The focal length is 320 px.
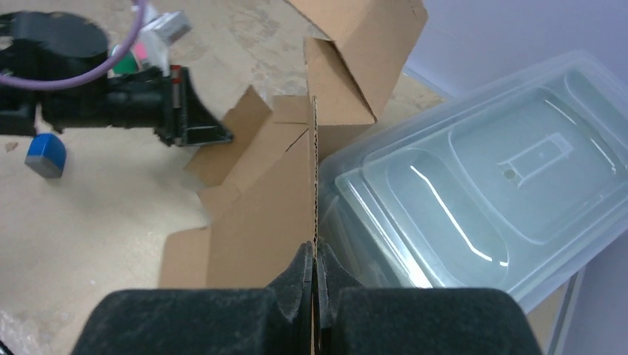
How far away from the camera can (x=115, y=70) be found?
497mm

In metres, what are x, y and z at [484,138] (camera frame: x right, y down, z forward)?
(0.160, -0.042, 0.311)

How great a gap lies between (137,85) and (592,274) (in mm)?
733

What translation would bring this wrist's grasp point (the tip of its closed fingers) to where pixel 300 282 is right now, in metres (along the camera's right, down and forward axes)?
(-0.004, 0.003, -0.056)

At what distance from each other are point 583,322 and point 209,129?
0.61 metres

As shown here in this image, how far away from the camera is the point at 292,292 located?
84 mm

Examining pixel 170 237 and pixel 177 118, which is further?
pixel 170 237

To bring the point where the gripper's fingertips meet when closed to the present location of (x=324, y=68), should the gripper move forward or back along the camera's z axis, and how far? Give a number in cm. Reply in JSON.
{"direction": "forward", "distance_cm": 7.2}

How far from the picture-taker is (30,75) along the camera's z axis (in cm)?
28.8

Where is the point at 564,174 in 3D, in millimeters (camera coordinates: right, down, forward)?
(235, -7, 306)

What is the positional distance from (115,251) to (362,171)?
34.6cm

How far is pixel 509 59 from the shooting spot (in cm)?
54.3

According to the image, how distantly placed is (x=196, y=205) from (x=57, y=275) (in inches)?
7.10

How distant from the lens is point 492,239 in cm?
25.9

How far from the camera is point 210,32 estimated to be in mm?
609

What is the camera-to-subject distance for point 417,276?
238mm

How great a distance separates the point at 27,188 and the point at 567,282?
0.80 meters

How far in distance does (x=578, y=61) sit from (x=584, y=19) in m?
0.11

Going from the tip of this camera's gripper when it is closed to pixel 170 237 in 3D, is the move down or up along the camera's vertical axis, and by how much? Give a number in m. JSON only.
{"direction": "down", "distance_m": 0.048}

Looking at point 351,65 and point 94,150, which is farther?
point 94,150

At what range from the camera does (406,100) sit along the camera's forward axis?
610 mm

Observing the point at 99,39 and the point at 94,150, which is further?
the point at 94,150

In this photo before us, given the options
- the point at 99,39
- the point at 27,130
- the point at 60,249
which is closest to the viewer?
the point at 99,39

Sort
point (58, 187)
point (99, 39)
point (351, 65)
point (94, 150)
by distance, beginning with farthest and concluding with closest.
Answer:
point (94, 150)
point (58, 187)
point (99, 39)
point (351, 65)

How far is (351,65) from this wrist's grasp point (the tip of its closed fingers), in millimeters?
134

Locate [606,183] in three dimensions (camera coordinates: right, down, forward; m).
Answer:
(0.277, 0.002, 0.308)

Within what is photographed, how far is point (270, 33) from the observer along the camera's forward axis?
2.072ft
